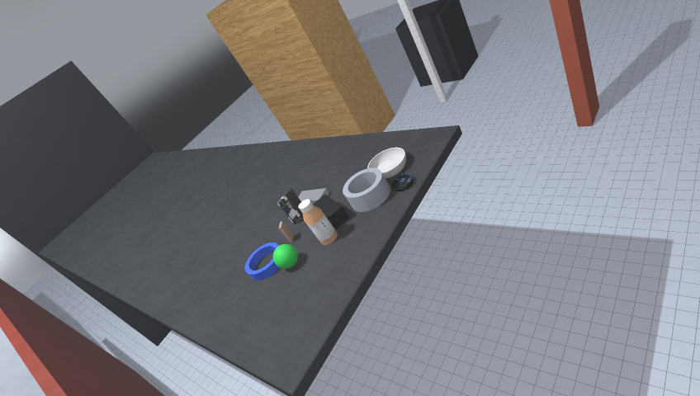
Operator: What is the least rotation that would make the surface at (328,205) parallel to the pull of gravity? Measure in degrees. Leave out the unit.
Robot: 90
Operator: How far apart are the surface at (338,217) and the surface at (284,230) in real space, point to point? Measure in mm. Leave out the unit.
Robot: 144
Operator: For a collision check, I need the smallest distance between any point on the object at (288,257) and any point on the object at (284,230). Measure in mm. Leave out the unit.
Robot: 53
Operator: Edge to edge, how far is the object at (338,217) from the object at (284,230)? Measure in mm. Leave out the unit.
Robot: 83
